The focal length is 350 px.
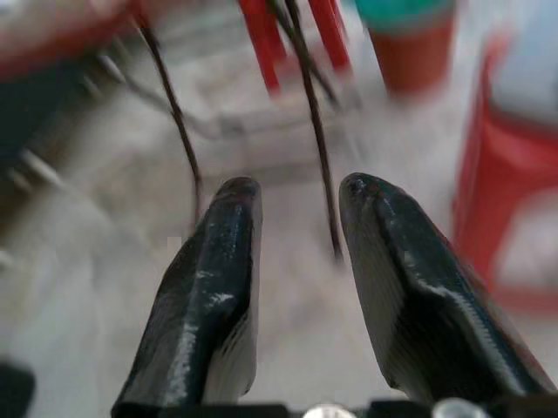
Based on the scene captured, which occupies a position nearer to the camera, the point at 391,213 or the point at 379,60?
the point at 391,213

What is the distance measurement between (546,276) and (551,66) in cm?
55.7

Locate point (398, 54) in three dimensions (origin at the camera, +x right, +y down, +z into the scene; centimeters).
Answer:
(33.2, -40.8, 96.1)

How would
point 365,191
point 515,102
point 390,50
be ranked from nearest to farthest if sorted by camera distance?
point 365,191
point 515,102
point 390,50

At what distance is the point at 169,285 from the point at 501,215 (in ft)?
1.65

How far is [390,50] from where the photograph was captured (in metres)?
0.97

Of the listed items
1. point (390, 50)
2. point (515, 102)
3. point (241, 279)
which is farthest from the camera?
point (390, 50)

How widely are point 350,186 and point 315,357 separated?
30.27 inches

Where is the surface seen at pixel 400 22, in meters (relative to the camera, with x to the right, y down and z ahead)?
(0.311, -0.457, 0.886)

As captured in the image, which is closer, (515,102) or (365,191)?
(365,191)

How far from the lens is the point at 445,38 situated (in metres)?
0.92

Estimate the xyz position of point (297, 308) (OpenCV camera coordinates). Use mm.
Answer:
(50, 250, 848)

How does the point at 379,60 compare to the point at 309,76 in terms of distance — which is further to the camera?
the point at 379,60

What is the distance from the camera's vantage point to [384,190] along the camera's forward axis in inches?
3.07

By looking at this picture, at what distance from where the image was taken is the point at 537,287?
761 millimetres

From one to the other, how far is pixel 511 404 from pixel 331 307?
79.8cm

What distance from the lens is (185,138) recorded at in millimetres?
903

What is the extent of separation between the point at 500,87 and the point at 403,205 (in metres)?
0.45

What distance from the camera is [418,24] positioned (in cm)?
87.9

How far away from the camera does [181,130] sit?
897mm

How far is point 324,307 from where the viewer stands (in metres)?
0.82

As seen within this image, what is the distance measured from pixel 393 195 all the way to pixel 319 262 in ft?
2.72

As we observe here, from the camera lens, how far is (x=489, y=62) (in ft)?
1.48
